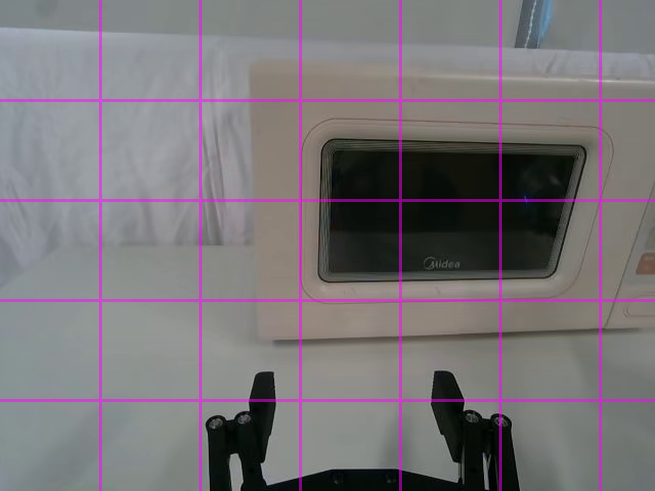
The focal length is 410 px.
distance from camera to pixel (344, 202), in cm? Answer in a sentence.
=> I'd estimate 33.5 centimetres.
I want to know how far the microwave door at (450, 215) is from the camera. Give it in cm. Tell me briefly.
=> Somewhere near 35.3 centimetres.
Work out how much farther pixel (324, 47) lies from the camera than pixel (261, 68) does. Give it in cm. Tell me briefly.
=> 33.2 centimetres behind.
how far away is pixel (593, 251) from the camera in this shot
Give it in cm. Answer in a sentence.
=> It's 37.8 centimetres away.
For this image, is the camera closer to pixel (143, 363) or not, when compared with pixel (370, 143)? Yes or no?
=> no
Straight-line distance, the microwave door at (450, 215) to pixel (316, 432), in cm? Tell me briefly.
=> approx 20.9 centimetres
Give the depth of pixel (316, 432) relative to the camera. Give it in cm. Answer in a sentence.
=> Its depth is about 30.2 centimetres.
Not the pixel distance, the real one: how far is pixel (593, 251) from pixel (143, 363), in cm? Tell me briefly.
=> Just about 43.0 centimetres.
